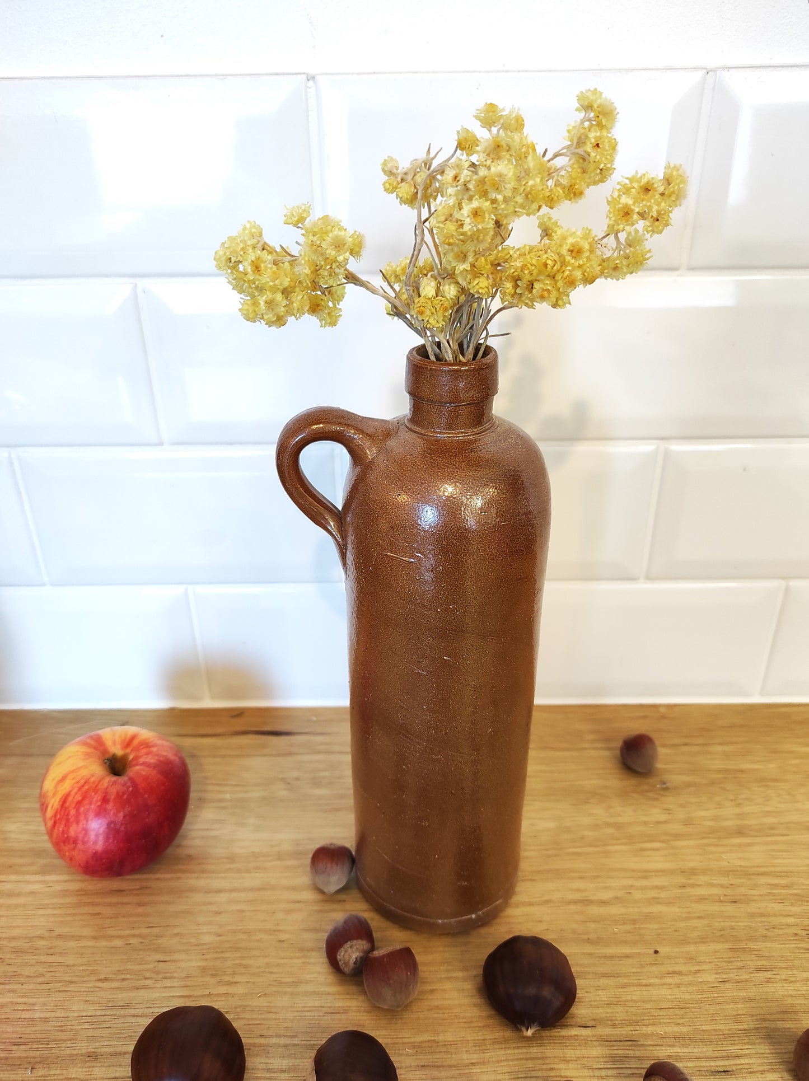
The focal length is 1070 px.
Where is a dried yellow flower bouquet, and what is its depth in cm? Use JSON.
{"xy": [468, 235], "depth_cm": 38.1}
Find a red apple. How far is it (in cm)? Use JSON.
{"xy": [115, 800], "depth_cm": 51.4}
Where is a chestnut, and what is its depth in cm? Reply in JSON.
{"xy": [529, 983], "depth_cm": 45.8}
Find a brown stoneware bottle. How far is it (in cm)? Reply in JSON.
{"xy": [437, 636], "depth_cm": 44.7}
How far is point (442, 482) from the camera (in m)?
0.430
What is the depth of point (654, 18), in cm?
49.7
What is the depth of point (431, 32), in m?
0.499
